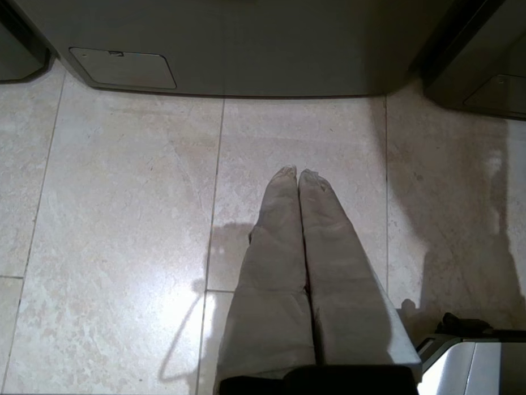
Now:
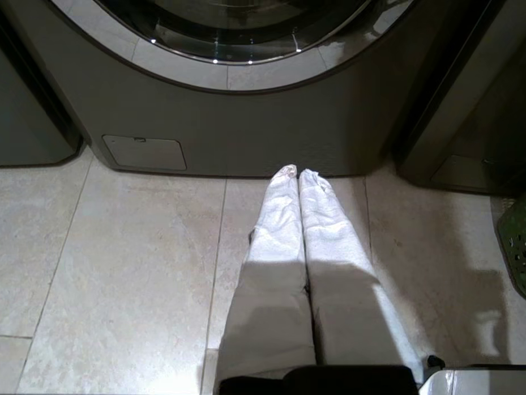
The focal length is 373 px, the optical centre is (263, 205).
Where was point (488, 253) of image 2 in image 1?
[518, 189]
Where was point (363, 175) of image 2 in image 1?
[384, 96]
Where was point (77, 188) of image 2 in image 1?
[52, 110]
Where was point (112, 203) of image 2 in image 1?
[93, 129]
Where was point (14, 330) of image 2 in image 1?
[3, 269]
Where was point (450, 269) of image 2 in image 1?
[473, 207]
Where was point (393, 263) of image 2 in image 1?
[410, 200]
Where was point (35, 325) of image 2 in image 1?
[24, 265]
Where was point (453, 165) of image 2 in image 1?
[495, 87]
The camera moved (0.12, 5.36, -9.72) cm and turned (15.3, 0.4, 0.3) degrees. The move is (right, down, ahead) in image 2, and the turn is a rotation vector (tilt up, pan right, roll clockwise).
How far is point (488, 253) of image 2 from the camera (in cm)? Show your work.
Match in image 1: (518, 189)
Lens distortion: small
Corrected for the turn = (518, 189) rotated by (-15.3, -0.4, -0.3) degrees = (520, 288)
Shift in y = 288 - 253 = 35 px
Pixels from centre = 288 - 205 = 83 px
Depth = (focal length * move down - pixels from centre * move ahead) / shift = (373 * 5.36 - 83 * (-9.72)) / 35 = (1999.28 - (-806.76)) / 35 = 2806.04 / 35 = 80.2 cm
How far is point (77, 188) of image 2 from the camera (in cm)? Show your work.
Match in image 1: (52, 110)
Lens distortion: small
Corrected for the turn = (52, 110) rotated by (-15.3, -0.4, -0.3) degrees = (55, 212)
Shift in y = 212 - 188 = 24 px
Pixels from centre = 212 - 205 = 7 px
Depth = (focal length * move down - pixels from centre * move ahead) / shift = (373 * 5.36 - 7 * (-9.72)) / 24 = (1999.28 - (-68.04)) / 24 = 2067.32 / 24 = 86.1 cm
